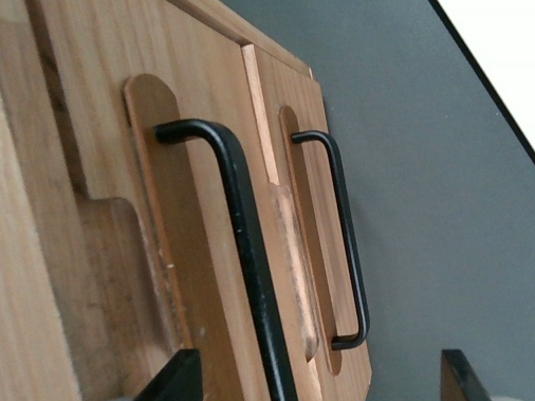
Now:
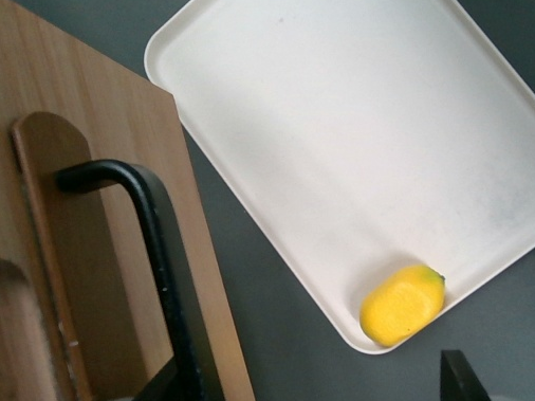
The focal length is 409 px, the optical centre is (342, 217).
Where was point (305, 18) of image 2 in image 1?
out of view
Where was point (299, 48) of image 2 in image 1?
out of view
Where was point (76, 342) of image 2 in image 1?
moved
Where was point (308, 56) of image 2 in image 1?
out of view
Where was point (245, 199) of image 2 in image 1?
[504, 101]
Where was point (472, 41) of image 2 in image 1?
out of view
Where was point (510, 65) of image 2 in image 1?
out of view
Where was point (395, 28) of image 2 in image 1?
out of view
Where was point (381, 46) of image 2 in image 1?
out of view
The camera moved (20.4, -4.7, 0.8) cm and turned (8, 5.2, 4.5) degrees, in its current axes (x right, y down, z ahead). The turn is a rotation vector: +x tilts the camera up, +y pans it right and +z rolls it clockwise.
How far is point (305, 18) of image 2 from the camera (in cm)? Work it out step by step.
In image 1: out of view, so can't triangulate
Depth by eye ≈ 38.6 cm
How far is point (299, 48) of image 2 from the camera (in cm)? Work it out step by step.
In image 1: out of view, so can't triangulate
Depth by eye ≈ 38.7 cm
